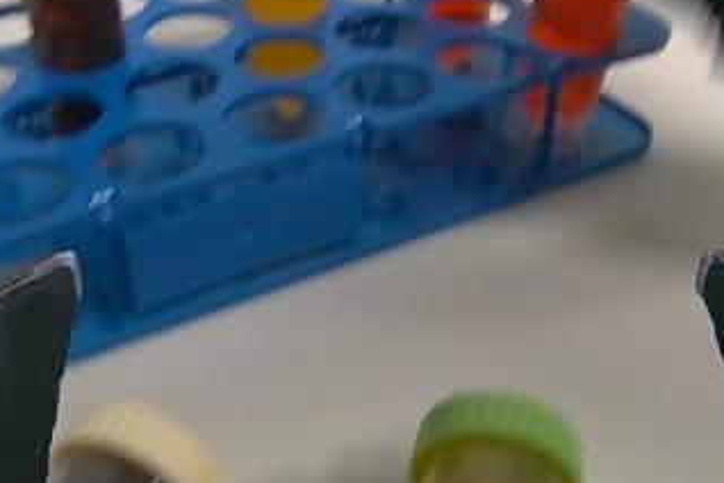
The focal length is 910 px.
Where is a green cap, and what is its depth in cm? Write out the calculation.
Pixel: (513, 420)
Opposite edges: (419, 428), (582, 461)
Size in pixels = √((582 - 419)² + (461 - 428)²) = 166 px
Actual size ≈ 3.0 cm
Depth = focal length × actual size / size in pixels = 910 × 3.0 / 166 = 16.4 cm
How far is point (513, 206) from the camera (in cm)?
28.6
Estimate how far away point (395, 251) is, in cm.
26.9
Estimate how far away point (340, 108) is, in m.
0.250
